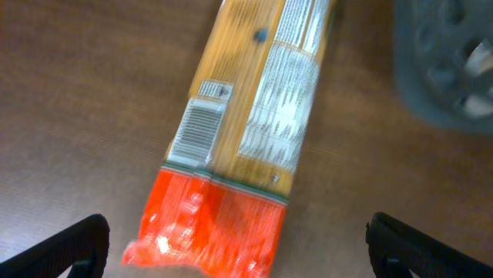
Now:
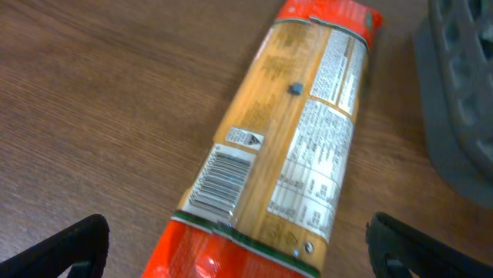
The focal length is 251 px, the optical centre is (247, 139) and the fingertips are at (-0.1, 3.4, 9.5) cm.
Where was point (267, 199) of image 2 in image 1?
[238, 142]
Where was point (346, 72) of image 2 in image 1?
[311, 10]
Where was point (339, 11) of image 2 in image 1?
out of view
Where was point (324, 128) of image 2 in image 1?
[288, 72]
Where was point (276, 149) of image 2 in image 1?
[244, 97]
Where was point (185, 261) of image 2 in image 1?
[174, 199]
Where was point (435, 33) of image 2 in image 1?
out of view
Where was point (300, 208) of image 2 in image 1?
[267, 147]
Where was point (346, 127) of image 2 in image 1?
[309, 68]
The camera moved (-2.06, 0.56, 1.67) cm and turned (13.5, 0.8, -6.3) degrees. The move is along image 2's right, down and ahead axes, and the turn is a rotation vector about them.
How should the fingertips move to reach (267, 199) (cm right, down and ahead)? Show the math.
Same point in image 1: (238, 142)
Lens distortion: small
Corrected for the turn = (238, 142) rotated by (-13.5, -0.8, 6.3) degrees = (231, 201)
Parallax in x = 231 - 267 = -36 px
Pixels from centre = 231 - 247 = -16 px
Depth = (focal length * move right - pixels from centre * move ahead) / parallax = (251 * (-2.06) - (-16) * 1.67) / (-36) = (-517.06 - (-26.72)) / (-36) = -490.34 / (-36) = 13.6 cm
Right of the camera = (x - centre x) * depth / focal length = (267 - 247) * 13.6 / 251 = 1.1 cm
Down from the camera = (y - centre y) * depth / focal length = (199 - 139) * 13.6 / 251 = 3.3 cm
From the fingertips = (right, down, depth) - fingertips = (1.1, 3.3, 13.6) - (-0.1, 3.4, 9.5) = (1.2, -0.1, 4.1) cm
Between the fingers? no
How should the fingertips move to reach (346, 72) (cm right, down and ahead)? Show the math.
Same point in image 1: (311, 10)
Lens distortion: small
Corrected for the turn = (311, 10) rotated by (-13.5, -0.8, 6.3) degrees = (312, 85)
Parallax in x = 312 - 346 = -34 px
Pixels from centre = 312 - 247 = 65 px
Depth = (focal length * move right - pixels from centre * move ahead) / parallax = (251 * (-2.06) - 65 * 1.67) / (-34) = (-517.06 - 108.55) / (-34) = -625.61 / (-34) = 18.4 cm
Right of the camera = (x - centre x) * depth / focal length = (346 - 247) * 18.4 / 251 = 7.3 cm
Down from the camera = (y - centre y) * depth / focal length = (72 - 139) * 18.4 / 251 = -4.9 cm
From the fingertips = (right, down, depth) - fingertips = (7.3, -4.9, 18.4) - (-0.1, 3.4, 9.5) = (7.4, -8.3, 8.9) cm
Between the fingers? no
